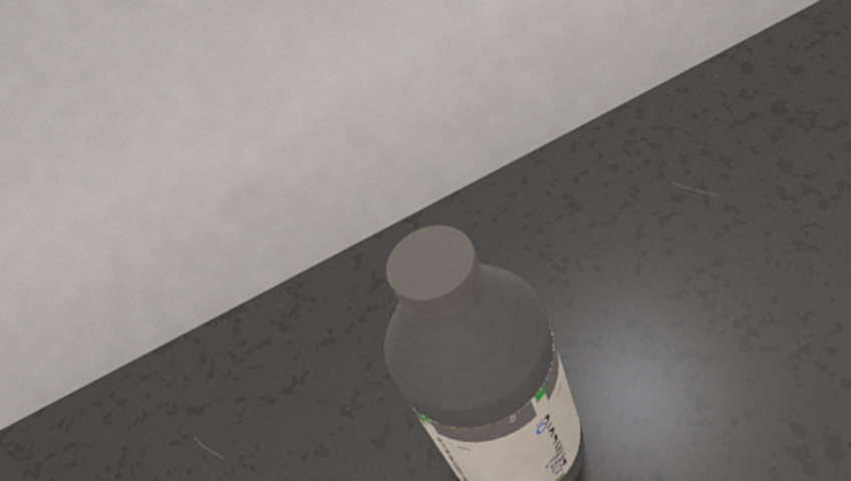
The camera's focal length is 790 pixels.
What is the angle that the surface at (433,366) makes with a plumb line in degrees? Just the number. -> 31
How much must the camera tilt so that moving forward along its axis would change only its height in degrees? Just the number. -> 42
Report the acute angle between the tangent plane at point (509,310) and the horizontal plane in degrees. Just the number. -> 59
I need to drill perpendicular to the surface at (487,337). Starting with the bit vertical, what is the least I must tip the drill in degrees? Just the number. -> 59
